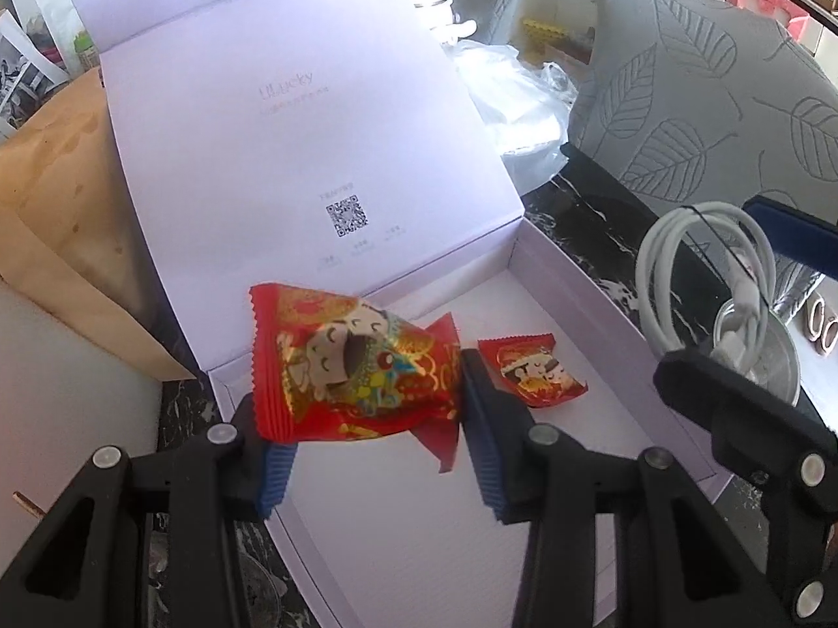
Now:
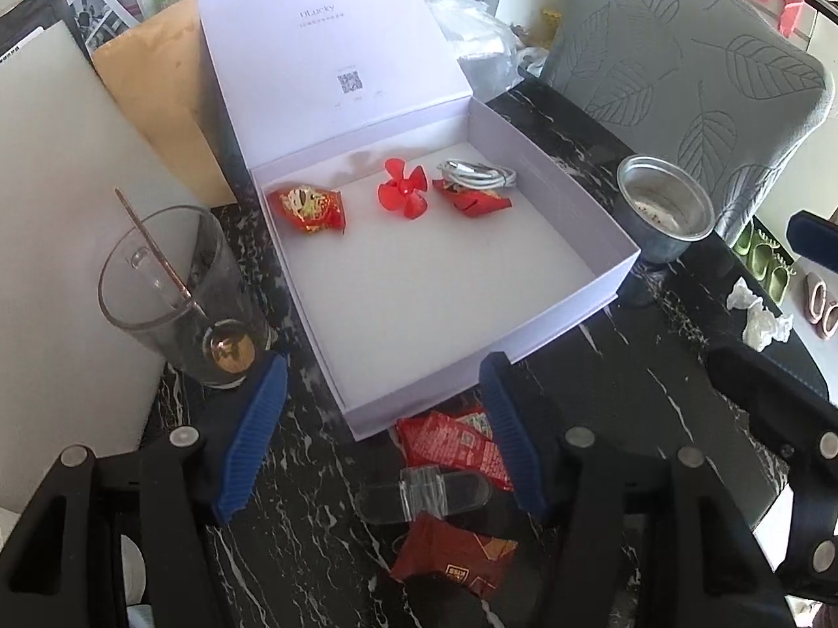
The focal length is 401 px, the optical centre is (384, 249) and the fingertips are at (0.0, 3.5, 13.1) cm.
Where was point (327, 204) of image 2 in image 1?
[331, 418]
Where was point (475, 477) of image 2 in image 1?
out of view
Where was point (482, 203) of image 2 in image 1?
[552, 395]
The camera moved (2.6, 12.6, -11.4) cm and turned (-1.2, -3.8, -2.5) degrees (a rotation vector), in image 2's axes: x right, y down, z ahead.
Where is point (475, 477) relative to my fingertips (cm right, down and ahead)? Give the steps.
Match in image 1: out of view, so can't triangulate
Depth ≈ 19.9 cm
Right of the camera ≈ 5.2 cm
Down from the camera ≈ 13.1 cm
Offset = (right, down, depth) − fingertips = (5.2, 13.1, 19.9) − (0.0, 3.5, 13.1) = (5.2, 9.6, 6.8) cm
Between the fingers? no
